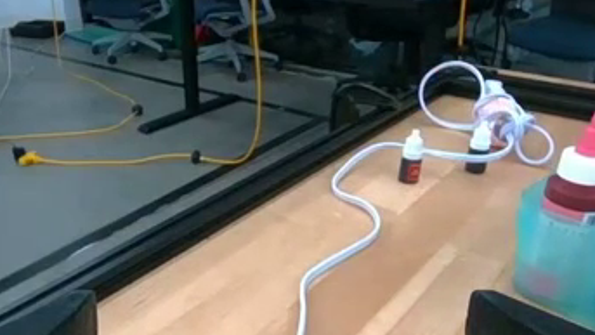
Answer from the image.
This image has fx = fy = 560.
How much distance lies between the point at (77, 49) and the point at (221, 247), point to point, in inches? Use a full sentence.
The estimated distance from the point at (221, 247) to the point at (77, 49) is 175 in.
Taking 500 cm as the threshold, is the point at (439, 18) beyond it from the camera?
no
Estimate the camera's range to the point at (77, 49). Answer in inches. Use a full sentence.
The distance between the lens and the point at (77, 49) is 173 in.
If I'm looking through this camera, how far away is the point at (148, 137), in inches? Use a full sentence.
In this image, the depth of the point at (148, 137) is roughly 109 in.
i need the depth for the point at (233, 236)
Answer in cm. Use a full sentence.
The distance between the lens and the point at (233, 236) is 44 cm.
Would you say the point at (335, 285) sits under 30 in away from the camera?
yes
